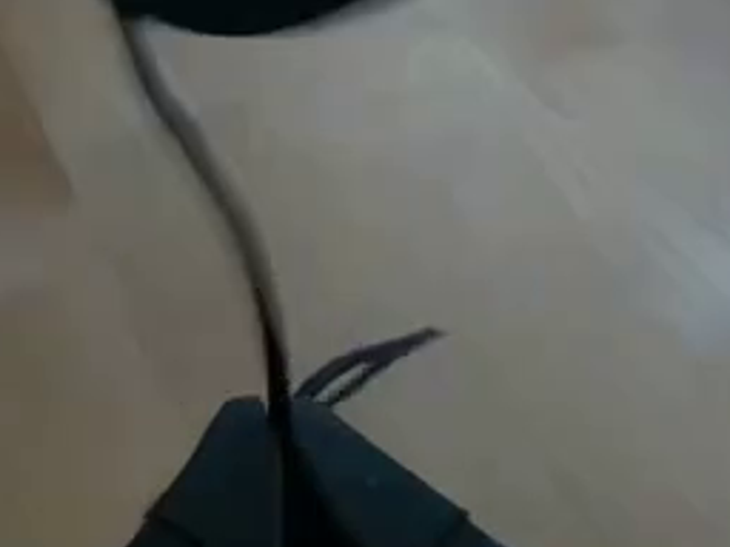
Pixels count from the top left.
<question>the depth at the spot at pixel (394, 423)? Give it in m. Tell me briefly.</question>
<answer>From the viewpoint of this photo, the spot at pixel (394, 423) is 0.185 m away.</answer>
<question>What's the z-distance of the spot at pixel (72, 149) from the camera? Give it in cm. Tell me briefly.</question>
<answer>The estimated depth of the spot at pixel (72, 149) from the camera is 24.9 cm.</answer>
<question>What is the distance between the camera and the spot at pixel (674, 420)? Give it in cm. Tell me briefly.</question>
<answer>The z-distance from the camera to the spot at pixel (674, 420) is 19.0 cm.</answer>
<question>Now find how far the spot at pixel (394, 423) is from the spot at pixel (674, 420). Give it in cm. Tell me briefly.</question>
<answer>Going straight from the spot at pixel (674, 420) to the spot at pixel (394, 423) covers 5.2 cm.</answer>
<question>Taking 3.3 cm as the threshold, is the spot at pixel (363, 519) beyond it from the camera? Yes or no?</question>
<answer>yes</answer>
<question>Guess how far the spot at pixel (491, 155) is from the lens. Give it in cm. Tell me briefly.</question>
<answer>Measured from the camera, the spot at pixel (491, 155) is 25.2 cm away.</answer>
